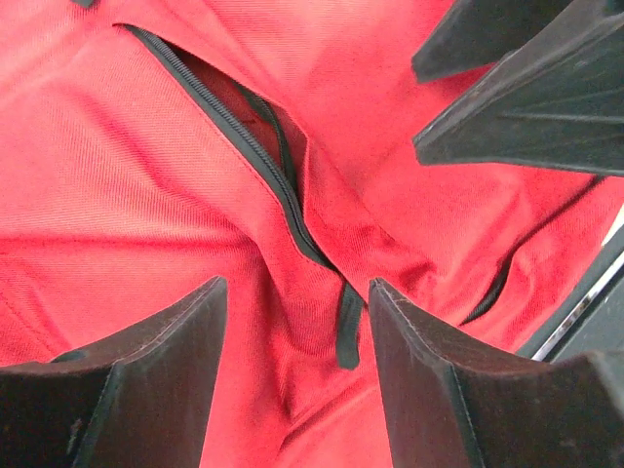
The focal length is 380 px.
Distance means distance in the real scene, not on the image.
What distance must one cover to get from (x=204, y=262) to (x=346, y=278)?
2.88 inches

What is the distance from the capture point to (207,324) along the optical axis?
11.9 centimetres

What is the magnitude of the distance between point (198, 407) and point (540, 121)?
0.139 metres

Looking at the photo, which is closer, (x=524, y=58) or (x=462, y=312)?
(x=524, y=58)

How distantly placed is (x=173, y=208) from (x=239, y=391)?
97 mm

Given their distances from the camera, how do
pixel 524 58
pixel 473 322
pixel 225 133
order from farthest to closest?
pixel 473 322 → pixel 225 133 → pixel 524 58

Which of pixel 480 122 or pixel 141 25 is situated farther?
pixel 141 25

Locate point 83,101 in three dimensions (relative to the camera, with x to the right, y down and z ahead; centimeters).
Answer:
(-10.6, -6.3, 17.3)

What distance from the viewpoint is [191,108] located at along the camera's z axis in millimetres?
167

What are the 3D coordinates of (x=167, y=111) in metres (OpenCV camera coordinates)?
(-0.065, -0.056, 0.169)

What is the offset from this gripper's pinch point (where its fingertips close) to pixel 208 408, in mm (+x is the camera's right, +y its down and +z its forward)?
(-27, 35, -29)

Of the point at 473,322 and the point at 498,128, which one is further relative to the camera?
the point at 473,322

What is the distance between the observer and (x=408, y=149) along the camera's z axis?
22.9 cm

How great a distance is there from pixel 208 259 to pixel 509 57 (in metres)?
0.154

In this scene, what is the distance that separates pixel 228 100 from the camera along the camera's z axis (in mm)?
208

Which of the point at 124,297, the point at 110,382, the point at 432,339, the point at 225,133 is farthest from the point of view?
the point at 124,297

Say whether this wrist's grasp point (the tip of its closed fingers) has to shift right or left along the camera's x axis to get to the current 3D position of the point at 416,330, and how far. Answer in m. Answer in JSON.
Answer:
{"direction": "right", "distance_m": 0.031}

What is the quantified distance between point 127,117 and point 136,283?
8.1 cm

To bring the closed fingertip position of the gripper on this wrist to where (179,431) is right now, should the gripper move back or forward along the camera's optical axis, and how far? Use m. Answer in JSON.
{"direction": "back", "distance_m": 0.053}

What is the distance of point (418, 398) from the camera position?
3.17 inches

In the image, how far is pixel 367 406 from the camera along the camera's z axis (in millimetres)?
216

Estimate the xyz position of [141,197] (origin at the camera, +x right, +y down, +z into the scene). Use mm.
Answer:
(-81, -19, 179)

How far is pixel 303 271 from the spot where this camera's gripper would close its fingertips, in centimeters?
3.1

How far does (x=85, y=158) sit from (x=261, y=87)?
0.095 metres

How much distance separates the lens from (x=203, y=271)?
0.197m

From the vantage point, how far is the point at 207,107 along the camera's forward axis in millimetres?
166

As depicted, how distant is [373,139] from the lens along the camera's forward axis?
23.1 centimetres
